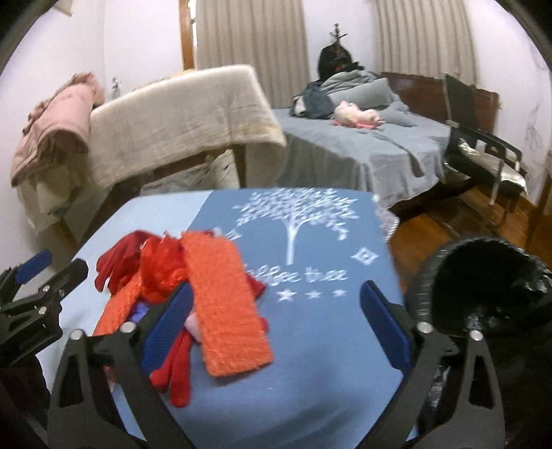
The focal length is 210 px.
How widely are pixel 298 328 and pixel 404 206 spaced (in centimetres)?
106.4

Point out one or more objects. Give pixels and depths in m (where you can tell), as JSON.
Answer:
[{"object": "blue tree-print counter", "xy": [310, 345], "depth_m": 0.171}, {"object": "wooden floor", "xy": [417, 237], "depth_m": 0.967}, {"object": "black-lined trash bin", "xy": [482, 283]}]

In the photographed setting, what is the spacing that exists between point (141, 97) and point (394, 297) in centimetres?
75.9

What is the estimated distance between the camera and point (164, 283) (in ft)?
0.549

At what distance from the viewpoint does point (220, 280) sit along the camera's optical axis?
6.64 inches

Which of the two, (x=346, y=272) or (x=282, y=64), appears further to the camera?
(x=282, y=64)

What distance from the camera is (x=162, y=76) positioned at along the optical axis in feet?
5.608

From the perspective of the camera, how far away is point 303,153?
107.7 cm

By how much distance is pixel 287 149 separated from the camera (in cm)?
123.1

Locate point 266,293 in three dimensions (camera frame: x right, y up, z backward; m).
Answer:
(-0.012, -0.073, -0.225)

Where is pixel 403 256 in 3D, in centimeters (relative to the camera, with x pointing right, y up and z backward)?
(60.8, -14.5, -88.1)

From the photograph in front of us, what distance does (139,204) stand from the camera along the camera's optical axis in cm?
43.3

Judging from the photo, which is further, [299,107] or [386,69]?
[386,69]

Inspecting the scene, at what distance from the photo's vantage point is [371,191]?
2.549 ft

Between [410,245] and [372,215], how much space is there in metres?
0.807

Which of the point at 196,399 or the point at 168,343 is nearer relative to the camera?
the point at 168,343

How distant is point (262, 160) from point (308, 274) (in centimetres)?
53.3

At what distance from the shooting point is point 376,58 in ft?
6.797
